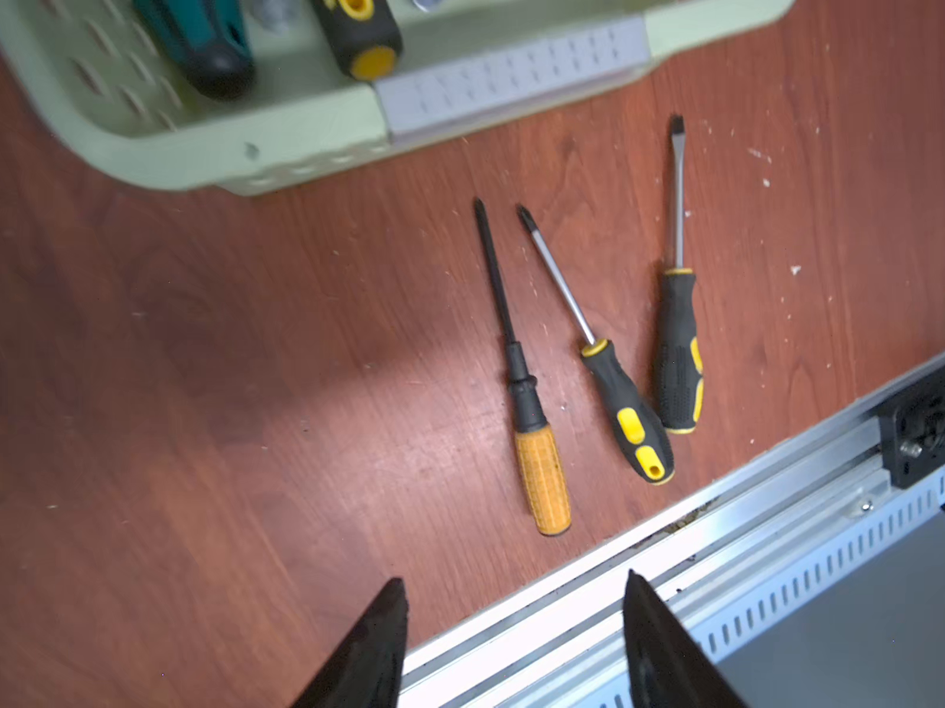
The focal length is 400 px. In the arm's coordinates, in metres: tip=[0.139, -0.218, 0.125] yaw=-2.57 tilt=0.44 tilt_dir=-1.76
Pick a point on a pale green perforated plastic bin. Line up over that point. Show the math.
Pale green perforated plastic bin: pixel (498, 60)
Where the gripper would land: (453, 428)
Offset right in the image ≈ 0.003 m
Offset up in the image ≈ 0.119 m
Image right, in the arm's axes = (cos(yaw), sin(yaw)) = (cos(-2.57), sin(-2.57)) = (-0.841, -0.541)
Image up, in the arm's axes = (-sin(yaw), cos(yaw)) = (0.541, -0.841)
Move = offset right * image right + offset up * image up = 0.003 * (-0.841, -0.541) + 0.119 * (0.541, -0.841) = (0.062, -0.102) m
Goal = tip + move = (0.139, -0.218) + (0.062, -0.102) = (0.201, -0.320) m
Length of the move = sqrt(0.062^2 + (-0.102)^2) = 0.119 m
Lined up already (within 0.02 m)? 0.119 >= 0.02, so no
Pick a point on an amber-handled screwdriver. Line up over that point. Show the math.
Amber-handled screwdriver: pixel (541, 468)
Where the gripper would land: (453, 428)
Offset right in the image ≈ 0.041 m
Offset up in the image ≈ -0.018 m
Image right, in the arm's axes = (cos(yaw), sin(yaw)) = (cos(-2.57), sin(-2.57)) = (-0.841, -0.541)
Image up, in the arm's axes = (-sin(yaw), cos(yaw)) = (0.541, -0.841)
Move = offset right * image right + offset up * image up = 0.041 * (-0.841, -0.541) + (-0.018) * (0.541, -0.841) = (-0.044, -0.007) m
Goal = tip + move = (0.139, -0.218) + (-0.044, -0.007) = (0.095, -0.225) m
Length of the move = sqrt((-0.044)^2 + (-0.007)^2) = 0.045 m
Lined up already (within 0.02 m)? 0.045 >= 0.02, so no
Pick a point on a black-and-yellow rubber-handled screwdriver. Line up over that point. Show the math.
Black-and-yellow rubber-handled screwdriver: pixel (639, 431)
Where the gripper would land: (453, 428)
Offset right in the image ≈ 0.096 m
Offset up in the image ≈ -0.005 m
Image right, in the arm's axes = (cos(yaw), sin(yaw)) = (cos(-2.57), sin(-2.57)) = (-0.841, -0.541)
Image up, in the arm's axes = (-sin(yaw), cos(yaw)) = (0.541, -0.841)
Move = offset right * image right + offset up * image up = 0.096 * (-0.841, -0.541) + (-0.005) * (0.541, -0.841) = (-0.083, -0.048) m
Goal = tip + move = (0.139, -0.218) + (-0.083, -0.048) = (0.056, -0.266) m
Length of the move = sqrt((-0.083)^2 + (-0.048)^2) = 0.096 m
Lined up already (within 0.02 m)? 0.096 >= 0.02, so no
